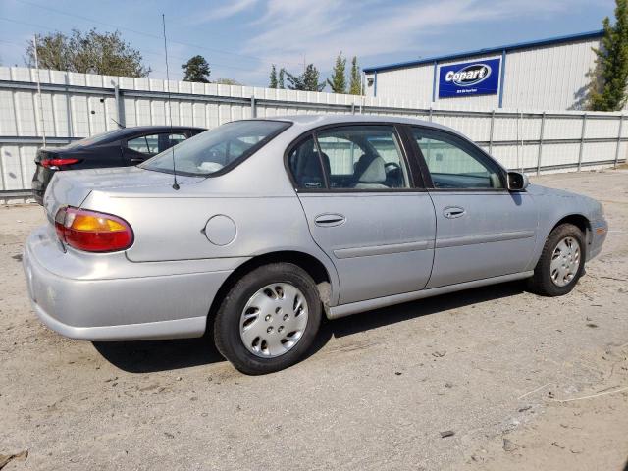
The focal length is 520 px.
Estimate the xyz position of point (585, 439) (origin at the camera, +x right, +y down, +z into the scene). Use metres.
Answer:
(1.36, 1.02, 2.59)

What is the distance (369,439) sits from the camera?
2.56 metres

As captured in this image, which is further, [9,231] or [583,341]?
[9,231]

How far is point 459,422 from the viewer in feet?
8.92

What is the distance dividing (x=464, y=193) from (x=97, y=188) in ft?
8.57

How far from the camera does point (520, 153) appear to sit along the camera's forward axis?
18.6m

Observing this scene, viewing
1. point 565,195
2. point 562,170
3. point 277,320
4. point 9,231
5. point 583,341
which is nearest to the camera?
point 277,320

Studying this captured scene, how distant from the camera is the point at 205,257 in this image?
2814 millimetres

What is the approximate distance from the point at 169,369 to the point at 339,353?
44.2 inches

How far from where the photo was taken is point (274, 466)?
7.70 ft

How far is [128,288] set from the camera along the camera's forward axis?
8.72 feet

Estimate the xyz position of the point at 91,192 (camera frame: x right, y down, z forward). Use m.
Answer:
(-1.17, -0.22, 2.71)

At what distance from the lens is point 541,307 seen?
14.9ft

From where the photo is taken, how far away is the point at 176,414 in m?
2.76

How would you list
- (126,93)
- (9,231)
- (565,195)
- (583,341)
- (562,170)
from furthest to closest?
(562,170) → (126,93) → (9,231) → (565,195) → (583,341)

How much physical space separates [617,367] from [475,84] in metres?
29.8

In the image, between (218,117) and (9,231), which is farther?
(218,117)

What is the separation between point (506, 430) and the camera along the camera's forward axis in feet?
8.70

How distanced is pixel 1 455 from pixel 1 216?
743cm

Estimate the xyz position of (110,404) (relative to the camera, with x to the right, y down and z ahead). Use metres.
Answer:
(-1.12, 0.93, 2.85)

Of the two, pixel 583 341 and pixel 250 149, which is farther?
pixel 583 341

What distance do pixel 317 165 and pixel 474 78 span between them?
30.1 metres

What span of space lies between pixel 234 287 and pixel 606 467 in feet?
6.75
